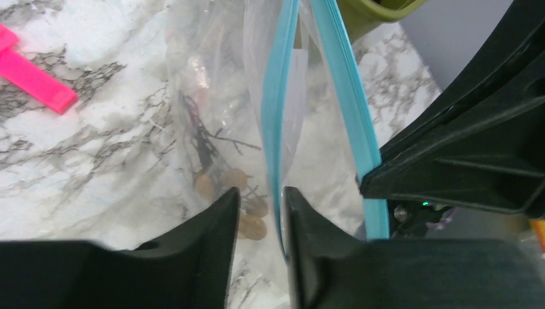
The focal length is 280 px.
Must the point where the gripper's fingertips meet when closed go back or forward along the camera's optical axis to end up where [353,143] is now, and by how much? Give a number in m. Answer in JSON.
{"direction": "back", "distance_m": 0.018}

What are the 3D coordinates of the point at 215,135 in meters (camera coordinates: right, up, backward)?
(-0.074, 0.028, -0.348)

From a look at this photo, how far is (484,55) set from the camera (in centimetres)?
13.0

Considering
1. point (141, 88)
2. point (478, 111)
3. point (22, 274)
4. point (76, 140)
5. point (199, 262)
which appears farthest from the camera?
point (141, 88)

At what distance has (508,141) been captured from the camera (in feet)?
0.420

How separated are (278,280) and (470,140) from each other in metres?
0.297

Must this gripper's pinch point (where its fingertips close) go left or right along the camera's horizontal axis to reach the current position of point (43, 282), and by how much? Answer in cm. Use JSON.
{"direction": "left", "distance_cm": 1.9}

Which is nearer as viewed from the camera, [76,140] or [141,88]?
[76,140]

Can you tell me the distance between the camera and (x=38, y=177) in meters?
0.258

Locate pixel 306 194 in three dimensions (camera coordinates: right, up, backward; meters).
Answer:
(0.045, -0.052, -0.405)

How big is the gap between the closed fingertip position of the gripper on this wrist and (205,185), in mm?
199

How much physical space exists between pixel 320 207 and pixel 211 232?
342 millimetres

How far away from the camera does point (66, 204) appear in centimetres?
26.4

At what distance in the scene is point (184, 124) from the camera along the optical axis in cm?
33.5

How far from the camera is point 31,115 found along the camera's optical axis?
0.866ft

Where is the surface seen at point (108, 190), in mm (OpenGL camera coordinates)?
(-171, -33, -284)

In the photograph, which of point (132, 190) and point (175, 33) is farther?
point (175, 33)

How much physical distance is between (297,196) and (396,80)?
53.7 cm

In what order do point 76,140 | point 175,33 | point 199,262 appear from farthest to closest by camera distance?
point 175,33
point 76,140
point 199,262

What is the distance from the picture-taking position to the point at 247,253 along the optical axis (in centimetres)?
34.4

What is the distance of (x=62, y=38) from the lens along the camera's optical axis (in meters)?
0.289

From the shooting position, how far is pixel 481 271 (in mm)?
31

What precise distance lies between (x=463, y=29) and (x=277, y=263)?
0.616 m

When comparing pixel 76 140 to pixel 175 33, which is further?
pixel 175 33

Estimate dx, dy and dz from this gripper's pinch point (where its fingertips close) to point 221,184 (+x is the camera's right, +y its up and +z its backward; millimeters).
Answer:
(-58, -14, -190)

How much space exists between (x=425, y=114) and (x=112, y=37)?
335mm

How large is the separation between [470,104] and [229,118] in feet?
0.909
